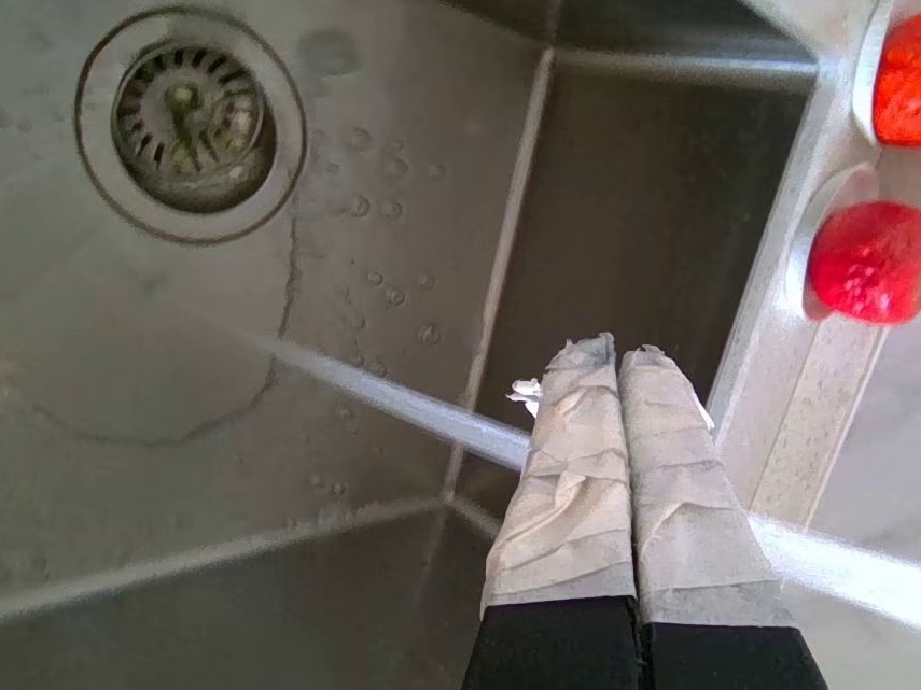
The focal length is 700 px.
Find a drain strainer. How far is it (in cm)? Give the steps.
Pixel: (189, 103)
Edge pixels: (75, 125), (304, 125)
Size in the image = 304 - 75 = 229 px
Physical size ~ 12.1 cm
Depth = focal length * physical size / size in the image = 700 * 12.1 / 229 = 37.0 cm
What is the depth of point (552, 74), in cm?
53.3
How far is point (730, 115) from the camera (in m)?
0.46
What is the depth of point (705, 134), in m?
0.47
